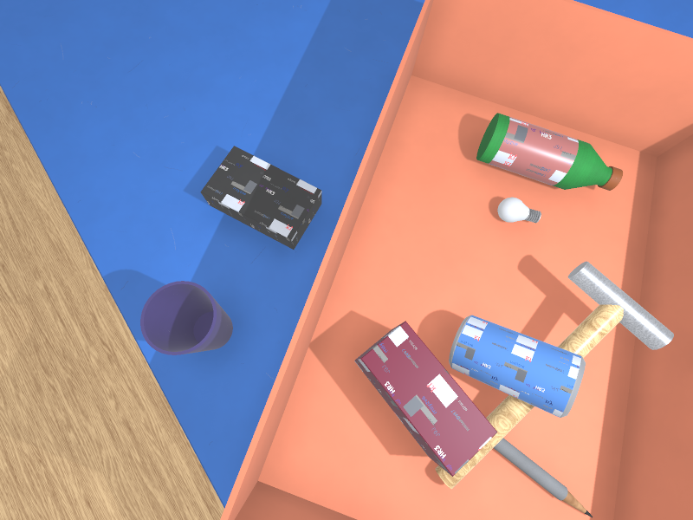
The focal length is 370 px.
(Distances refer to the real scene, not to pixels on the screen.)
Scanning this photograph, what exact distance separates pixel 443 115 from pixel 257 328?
40.7cm

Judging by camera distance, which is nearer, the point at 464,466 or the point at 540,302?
the point at 464,466

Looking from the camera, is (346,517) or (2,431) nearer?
(346,517)

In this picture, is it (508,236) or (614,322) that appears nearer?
(614,322)

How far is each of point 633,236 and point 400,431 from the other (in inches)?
16.55

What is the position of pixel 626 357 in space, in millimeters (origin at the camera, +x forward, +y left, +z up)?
(473, -355, -124)

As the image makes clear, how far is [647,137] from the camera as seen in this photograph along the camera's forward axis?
53.7 centimetres

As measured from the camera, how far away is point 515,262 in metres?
0.501

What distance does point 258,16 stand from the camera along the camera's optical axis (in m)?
0.599

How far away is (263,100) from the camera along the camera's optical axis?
0.555 m

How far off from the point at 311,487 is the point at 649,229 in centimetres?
56.1

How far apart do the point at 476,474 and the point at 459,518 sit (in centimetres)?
4.9

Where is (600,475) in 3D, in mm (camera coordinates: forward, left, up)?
(432, -294, -249)

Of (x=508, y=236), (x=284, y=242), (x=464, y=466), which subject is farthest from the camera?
(x=508, y=236)

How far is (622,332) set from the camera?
482mm

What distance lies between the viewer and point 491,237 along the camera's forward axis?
20.06 inches

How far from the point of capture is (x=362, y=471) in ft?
1.376

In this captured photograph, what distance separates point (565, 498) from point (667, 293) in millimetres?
273

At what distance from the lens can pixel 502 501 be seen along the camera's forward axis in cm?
41.9

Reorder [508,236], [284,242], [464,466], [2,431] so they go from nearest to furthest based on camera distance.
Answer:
[464,466] < [284,242] < [508,236] < [2,431]

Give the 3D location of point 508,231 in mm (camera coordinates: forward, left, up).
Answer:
(513, -223, 39)

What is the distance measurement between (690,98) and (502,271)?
1.019ft

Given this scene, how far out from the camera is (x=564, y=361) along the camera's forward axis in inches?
14.39
